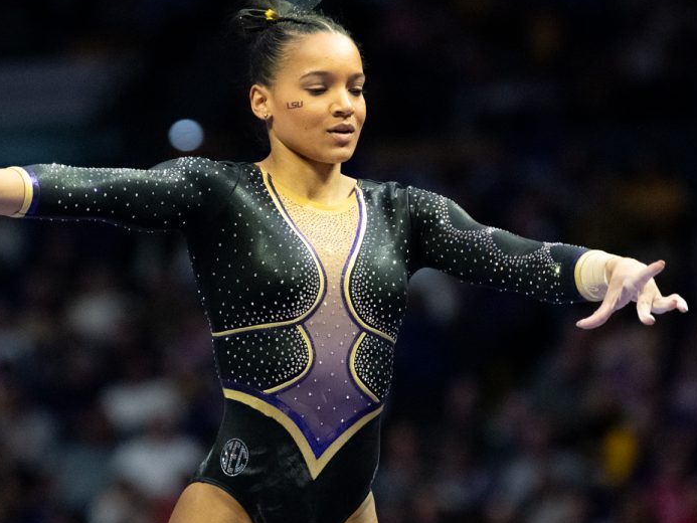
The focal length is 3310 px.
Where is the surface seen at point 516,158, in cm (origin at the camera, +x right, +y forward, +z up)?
(119, 2341, 73)

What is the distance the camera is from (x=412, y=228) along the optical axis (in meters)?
9.19

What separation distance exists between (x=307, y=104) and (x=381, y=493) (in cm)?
1167

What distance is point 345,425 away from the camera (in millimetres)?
8667

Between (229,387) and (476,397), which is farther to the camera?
(476,397)

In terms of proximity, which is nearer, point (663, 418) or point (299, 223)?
point (299, 223)

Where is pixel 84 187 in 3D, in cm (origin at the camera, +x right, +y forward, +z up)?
(-67, 839, 19)

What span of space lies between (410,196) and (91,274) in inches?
606

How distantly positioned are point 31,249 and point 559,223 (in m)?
5.66

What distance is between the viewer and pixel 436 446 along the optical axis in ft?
69.1

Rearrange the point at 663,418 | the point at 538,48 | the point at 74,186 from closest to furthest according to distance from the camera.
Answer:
the point at 74,186 < the point at 663,418 < the point at 538,48

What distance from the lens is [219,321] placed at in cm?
876

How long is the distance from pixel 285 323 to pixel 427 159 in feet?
51.2

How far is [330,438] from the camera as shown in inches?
340

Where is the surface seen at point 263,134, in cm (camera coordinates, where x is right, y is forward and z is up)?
(-24, 945, 36)

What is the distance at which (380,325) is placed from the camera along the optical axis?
881 centimetres

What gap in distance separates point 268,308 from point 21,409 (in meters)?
14.3

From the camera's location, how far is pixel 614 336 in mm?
20594

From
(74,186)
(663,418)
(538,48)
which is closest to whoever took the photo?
(74,186)

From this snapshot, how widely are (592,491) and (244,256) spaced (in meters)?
10.8

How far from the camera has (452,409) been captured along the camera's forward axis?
69.6 ft

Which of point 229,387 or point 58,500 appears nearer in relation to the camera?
point 229,387

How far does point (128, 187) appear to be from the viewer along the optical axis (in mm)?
8479
